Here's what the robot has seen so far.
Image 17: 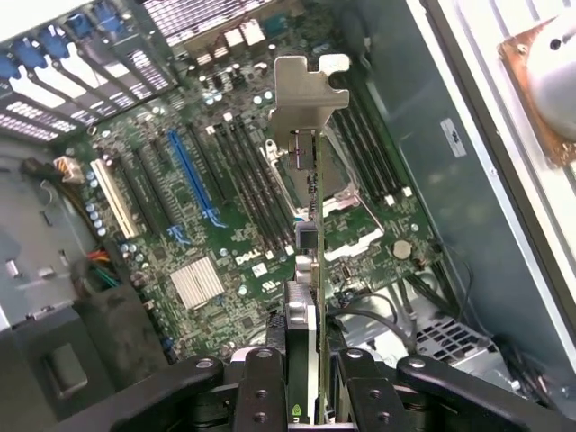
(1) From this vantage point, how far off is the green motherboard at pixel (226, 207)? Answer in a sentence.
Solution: In camera coordinates, the green motherboard at pixel (226, 207) has a depth of 0.374 m.
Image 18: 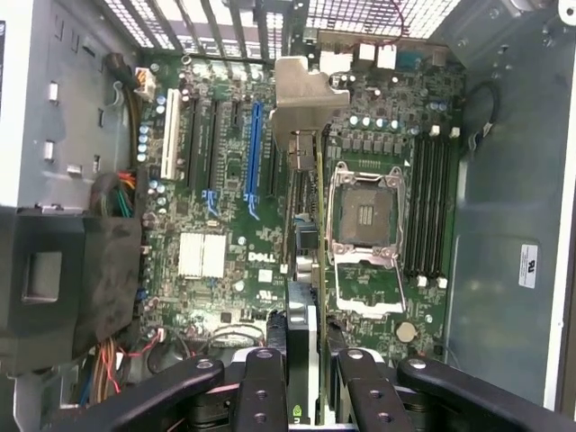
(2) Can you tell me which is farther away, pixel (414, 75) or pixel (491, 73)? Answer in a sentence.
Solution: Between pixel (414, 75) and pixel (491, 73), the more distant from the lens is pixel (414, 75).
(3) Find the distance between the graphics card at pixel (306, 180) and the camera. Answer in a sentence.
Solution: In this image, the depth of the graphics card at pixel (306, 180) is roughly 0.355 m.
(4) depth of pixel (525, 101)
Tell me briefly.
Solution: The photo places pixel (525, 101) at a depth of 0.264 m.
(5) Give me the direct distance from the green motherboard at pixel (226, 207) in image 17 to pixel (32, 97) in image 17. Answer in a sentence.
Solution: Taking depth into account, the green motherboard at pixel (226, 207) in image 17 and pixel (32, 97) in image 17 are 0.189 m apart.
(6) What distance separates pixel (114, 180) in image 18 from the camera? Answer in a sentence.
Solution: In camera coordinates, pixel (114, 180) in image 18 has a depth of 0.297 m.
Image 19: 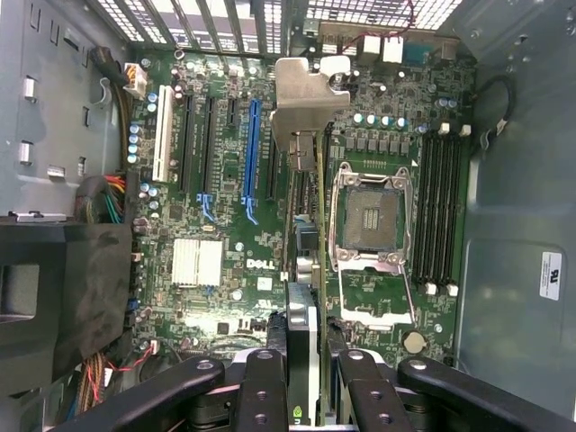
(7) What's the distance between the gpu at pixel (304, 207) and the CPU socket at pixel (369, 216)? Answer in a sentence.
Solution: Between the gpu at pixel (304, 207) and the CPU socket at pixel (369, 216), the distance is 0.062 m.
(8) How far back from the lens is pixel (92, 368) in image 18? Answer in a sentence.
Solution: The estimated depth of pixel (92, 368) in image 18 from the camera is 0.280 m.
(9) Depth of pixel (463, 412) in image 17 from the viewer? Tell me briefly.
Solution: The depth of pixel (463, 412) in image 17 is 0.086 m.
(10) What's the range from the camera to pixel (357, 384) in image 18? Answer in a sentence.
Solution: Pixel (357, 384) in image 18 appears at a camera distance of 0.088 m.
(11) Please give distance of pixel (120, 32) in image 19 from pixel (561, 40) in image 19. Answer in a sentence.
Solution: From pixel (120, 32) in image 19 to pixel (561, 40) in image 19 it is 0.332 m.
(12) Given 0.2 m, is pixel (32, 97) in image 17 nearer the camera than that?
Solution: Nope
